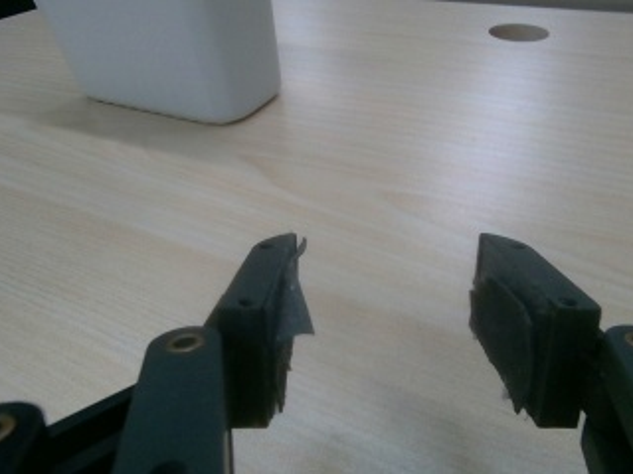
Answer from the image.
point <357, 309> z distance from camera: 15.3 centimetres
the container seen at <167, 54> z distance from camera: 24.3 centimetres
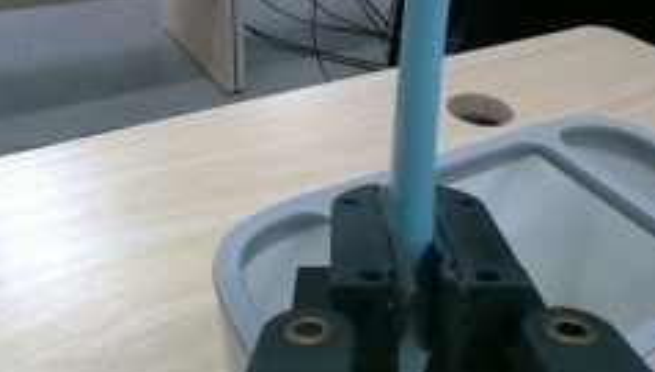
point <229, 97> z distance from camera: 169.3 centimetres
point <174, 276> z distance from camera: 28.7 centimetres
